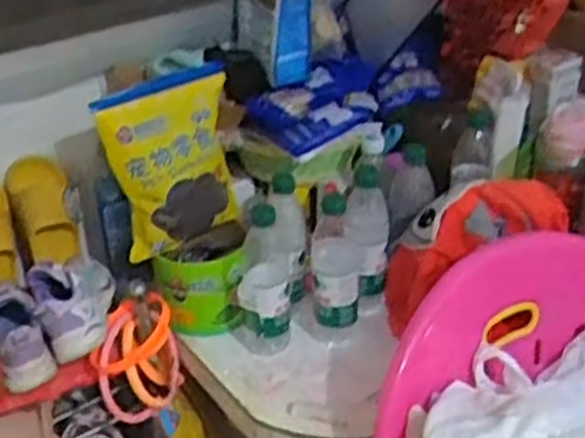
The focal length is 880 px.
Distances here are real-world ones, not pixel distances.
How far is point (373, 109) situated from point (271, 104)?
6.37 inches

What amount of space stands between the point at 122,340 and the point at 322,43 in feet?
1.701

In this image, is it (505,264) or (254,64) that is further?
(254,64)

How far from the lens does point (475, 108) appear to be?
1.294 metres

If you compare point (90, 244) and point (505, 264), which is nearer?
point (505, 264)

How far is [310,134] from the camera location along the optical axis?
1.271m

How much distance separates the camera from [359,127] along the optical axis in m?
1.265

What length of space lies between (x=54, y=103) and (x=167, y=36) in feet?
0.599

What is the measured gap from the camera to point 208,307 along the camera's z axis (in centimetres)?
119.6

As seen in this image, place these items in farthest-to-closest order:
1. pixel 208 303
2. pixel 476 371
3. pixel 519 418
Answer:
pixel 208 303, pixel 476 371, pixel 519 418

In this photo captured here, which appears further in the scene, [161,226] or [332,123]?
[332,123]

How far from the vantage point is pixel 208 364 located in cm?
118.4

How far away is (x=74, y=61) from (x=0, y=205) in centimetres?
22.8

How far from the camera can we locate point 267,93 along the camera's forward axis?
1.271 m

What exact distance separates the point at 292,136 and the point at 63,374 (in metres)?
0.465

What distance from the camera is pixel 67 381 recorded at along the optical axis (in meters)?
1.120

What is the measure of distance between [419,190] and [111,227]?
0.443 meters

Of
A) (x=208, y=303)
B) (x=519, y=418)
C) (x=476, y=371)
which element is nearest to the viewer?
(x=519, y=418)

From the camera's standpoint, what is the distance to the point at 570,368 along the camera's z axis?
1.086 metres

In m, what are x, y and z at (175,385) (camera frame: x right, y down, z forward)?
(-0.169, 0.241, 1.259)

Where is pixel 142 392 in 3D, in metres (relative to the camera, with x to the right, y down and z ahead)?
(-0.202, 0.234, 1.171)

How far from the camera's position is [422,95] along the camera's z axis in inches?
52.79

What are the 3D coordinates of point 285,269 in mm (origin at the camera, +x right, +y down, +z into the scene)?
(-10, 69, 1193)
